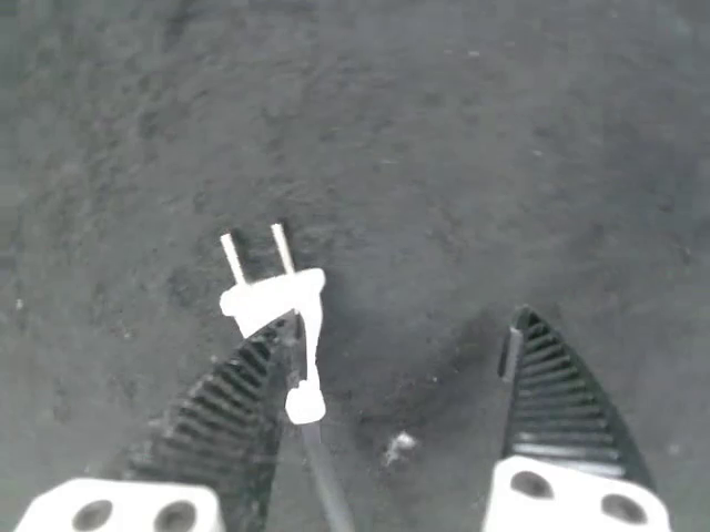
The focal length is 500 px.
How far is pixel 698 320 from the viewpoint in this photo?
141mm

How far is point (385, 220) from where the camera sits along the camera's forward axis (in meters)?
0.125

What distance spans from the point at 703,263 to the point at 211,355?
0.135m

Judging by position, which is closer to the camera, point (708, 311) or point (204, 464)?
point (204, 464)

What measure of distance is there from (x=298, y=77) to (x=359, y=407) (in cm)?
9.4

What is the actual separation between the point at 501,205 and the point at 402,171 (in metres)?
0.027

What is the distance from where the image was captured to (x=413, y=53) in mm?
109

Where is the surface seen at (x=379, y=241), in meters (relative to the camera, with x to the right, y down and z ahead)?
(0.008, -0.005, 0.127)

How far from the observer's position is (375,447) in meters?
0.157

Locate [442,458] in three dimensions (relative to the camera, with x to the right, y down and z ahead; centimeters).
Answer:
(3.0, 6.3, 16.0)

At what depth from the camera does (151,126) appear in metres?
0.114

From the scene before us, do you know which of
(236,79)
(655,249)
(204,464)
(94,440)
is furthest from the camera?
(94,440)

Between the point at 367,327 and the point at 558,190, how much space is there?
2.36 inches

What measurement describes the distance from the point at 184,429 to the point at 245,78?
0.073 metres

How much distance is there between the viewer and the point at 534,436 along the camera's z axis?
0.089 metres

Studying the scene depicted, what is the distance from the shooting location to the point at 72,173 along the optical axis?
11.8 centimetres

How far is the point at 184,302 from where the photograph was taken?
0.133 metres

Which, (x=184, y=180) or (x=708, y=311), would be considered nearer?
(x=184, y=180)

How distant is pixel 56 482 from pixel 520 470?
148 millimetres

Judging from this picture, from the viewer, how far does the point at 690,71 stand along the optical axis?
11.3 cm

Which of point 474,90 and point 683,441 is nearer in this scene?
point 474,90

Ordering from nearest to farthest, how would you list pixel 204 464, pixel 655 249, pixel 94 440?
pixel 204 464 < pixel 655 249 < pixel 94 440

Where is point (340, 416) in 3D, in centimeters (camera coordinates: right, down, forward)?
(-0.3, 4.7, 15.1)
